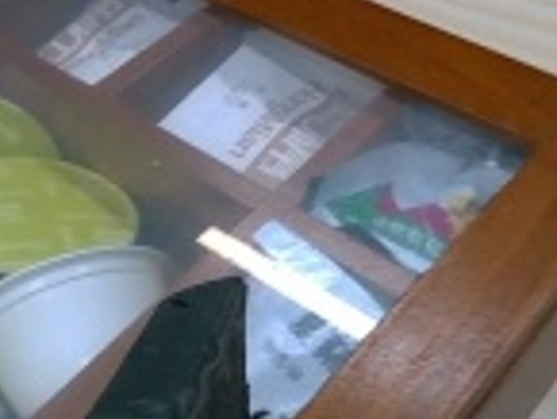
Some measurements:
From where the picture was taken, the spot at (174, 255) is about 19 cm away.
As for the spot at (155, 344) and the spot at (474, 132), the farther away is the spot at (474, 132).
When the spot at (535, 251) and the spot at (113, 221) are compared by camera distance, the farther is the spot at (113, 221).
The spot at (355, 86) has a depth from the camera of 22 cm.
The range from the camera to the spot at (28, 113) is 23 cm.
